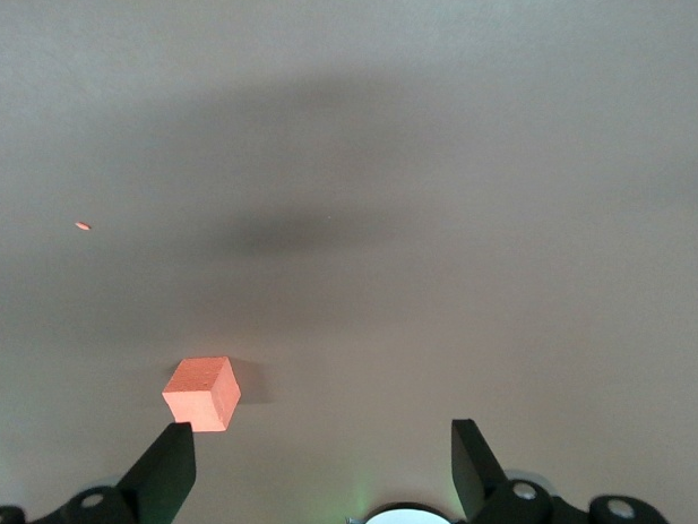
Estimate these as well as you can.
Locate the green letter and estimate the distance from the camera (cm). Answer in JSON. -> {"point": null, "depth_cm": null}
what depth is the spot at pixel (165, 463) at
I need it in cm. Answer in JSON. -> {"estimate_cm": 12.5}
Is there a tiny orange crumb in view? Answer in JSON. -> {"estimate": true}
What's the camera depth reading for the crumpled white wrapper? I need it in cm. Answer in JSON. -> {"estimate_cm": null}
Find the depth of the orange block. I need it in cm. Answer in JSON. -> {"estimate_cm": 49.0}
